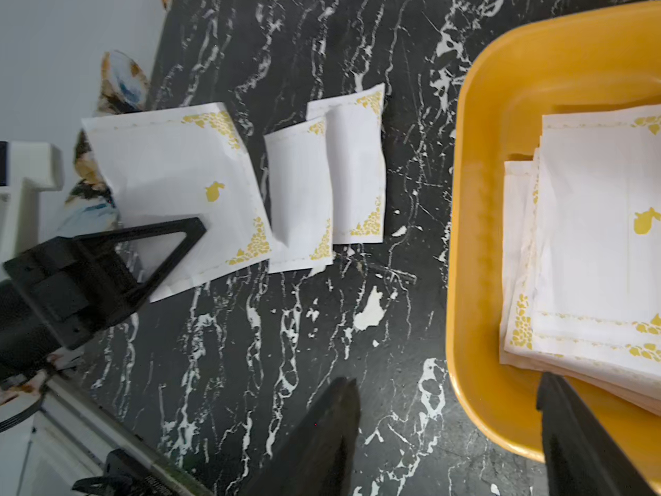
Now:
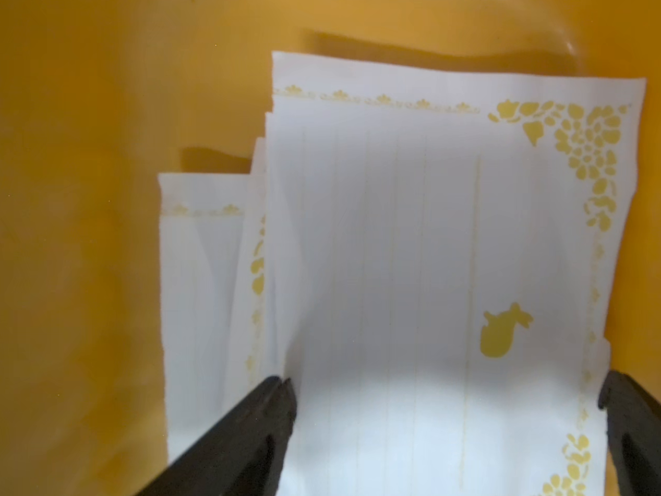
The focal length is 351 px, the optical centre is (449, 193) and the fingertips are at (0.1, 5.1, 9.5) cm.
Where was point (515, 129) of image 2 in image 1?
[644, 129]
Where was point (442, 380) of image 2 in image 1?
[616, 245]
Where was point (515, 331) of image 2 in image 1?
[652, 221]
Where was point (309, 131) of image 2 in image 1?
[555, 141]
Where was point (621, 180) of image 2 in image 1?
out of view
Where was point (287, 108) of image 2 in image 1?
[547, 134]
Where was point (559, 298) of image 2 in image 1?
out of view
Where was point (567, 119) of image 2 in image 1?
out of view
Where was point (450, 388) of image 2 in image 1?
[620, 249]
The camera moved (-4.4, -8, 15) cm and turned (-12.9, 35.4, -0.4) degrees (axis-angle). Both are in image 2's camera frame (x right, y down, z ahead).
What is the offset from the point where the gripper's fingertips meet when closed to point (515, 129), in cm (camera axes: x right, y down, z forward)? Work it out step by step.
Match in image 1: (644, 129)
Lens distortion: small
Corrected for the turn = (644, 129) rotated by (12.9, -35.4, 0.4) degrees = (414, 55)
Parallax in x = 414 - 515 = -101 px
Pixels from centre = 414 - 449 = -35 px
Depth = (focal length · move right - pixels from centre · move ahead) / parallax = (351 · (-4.4) - (-35) · 15) / (-101) = (-1544.4 - (-525)) / (-101) = -1019.4 / (-101) = 10.1 cm
Right of the camera = (x - centre x) · depth / focal length = (515 - 449) · 10.1 / 351 = 1.9 cm
Down from the camera = (y - centre y) · depth / focal length = (129 - 193) · 10.1 / 351 = -1.8 cm
Offset = (right, down, depth) - fingertips = (1.9, -1.8, 10.1) - (0.1, 5.1, 9.5) = (1.8, -6.9, 0.6) cm
Between the fingers? no
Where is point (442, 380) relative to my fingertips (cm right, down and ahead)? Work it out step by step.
Match in image 1: (616, 245)
Lens distortion: small
Corrected for the turn = (616, 245) rotated by (12.9, -35.4, 0.4) degrees = (386, 162)
Parallax in y = 162 - 380 = -218 px
Pixels from centre = 162 - 193 = -31 px
Depth = (focal length · move down - pixels from centre · move ahead) / parallax = (351 · (-8) - (-31) · 15) / (-218) = (-2808 - (-465)) / (-218) = -2343 / (-218) = 10.7 cm
Right of the camera ≈ -0.2 cm
Down from the camera ≈ 5.3 cm
Offset = (right, down, depth) - fingertips = (-0.2, 5.3, 10.7) - (0.1, 5.1, 9.5) = (-0.3, 0.2, 1.2) cm
Between the fingers? maybe
